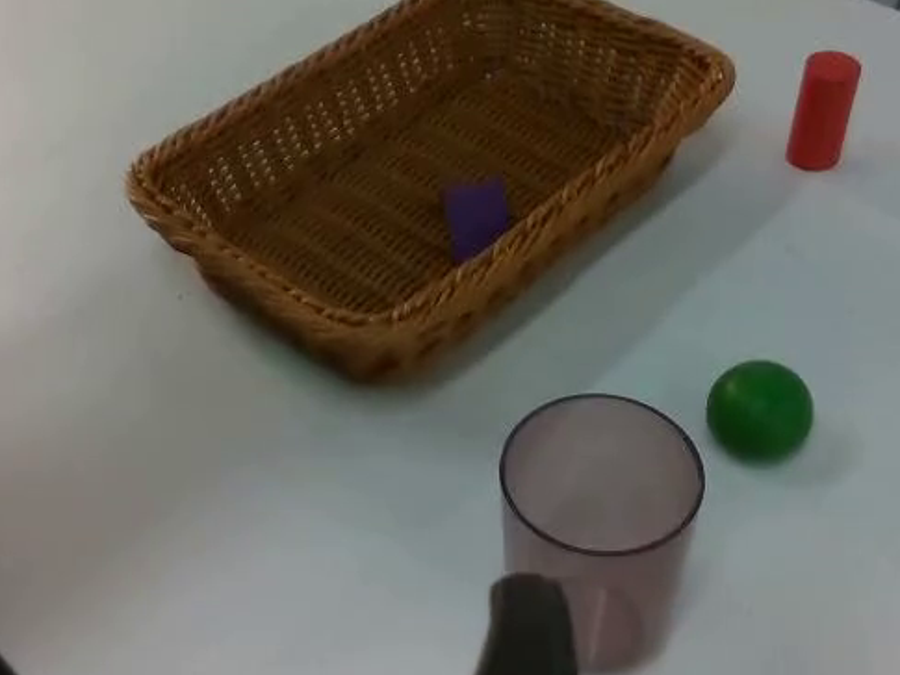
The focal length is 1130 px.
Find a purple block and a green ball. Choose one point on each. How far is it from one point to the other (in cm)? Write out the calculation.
Purple block: pixel (475, 206), depth ≈ 58.7 cm
Green ball: pixel (759, 403), depth ≈ 48.4 cm
Gap in the image plane ≈ 15.2 cm
Depth gap = 58.7 − 48.4 = 10.3 cm
Straight-line distance = √(gap in the image plane² + depth gap²) = √(15.2² + 10.3²) = 18.4 cm
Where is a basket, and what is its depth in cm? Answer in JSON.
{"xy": [500, 73], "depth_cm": 72.1}
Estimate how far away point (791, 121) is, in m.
0.686
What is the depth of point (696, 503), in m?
0.368
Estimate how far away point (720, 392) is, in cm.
49.3
